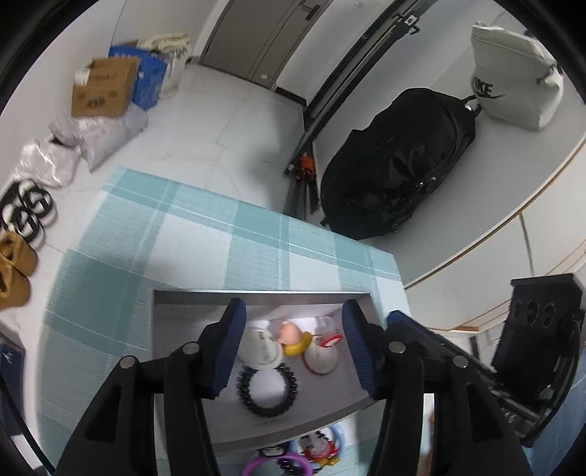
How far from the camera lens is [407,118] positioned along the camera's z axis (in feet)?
1.245

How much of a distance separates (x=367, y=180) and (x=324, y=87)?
1.808 m

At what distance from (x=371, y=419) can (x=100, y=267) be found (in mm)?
305

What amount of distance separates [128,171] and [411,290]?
1.978ft

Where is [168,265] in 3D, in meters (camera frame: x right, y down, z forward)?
(-0.110, 0.014, 0.178)

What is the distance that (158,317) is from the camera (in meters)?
0.144

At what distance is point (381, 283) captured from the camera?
12.46 inches

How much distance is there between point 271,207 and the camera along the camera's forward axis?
92.6cm

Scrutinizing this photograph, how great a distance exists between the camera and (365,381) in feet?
0.234

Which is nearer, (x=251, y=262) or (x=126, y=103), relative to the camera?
(x=251, y=262)

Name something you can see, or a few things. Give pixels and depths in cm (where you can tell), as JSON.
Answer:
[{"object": "black beaded bracelet", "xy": [267, 390]}, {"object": "black bag", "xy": [395, 168], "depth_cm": 40.3}, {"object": "grey tray", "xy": [175, 329], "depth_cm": 15.2}, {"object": "white ring holder", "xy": [259, 350]}]

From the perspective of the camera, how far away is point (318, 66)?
1.646 meters

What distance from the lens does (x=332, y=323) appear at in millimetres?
230

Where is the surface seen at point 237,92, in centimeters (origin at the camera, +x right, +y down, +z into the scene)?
(-44.5, -127.6, 147.5)

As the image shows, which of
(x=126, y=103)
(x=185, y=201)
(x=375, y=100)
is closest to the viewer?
(x=185, y=201)

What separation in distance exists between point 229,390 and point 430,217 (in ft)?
1.691

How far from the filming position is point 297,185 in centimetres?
106.3

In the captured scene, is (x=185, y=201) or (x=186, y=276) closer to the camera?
(x=186, y=276)
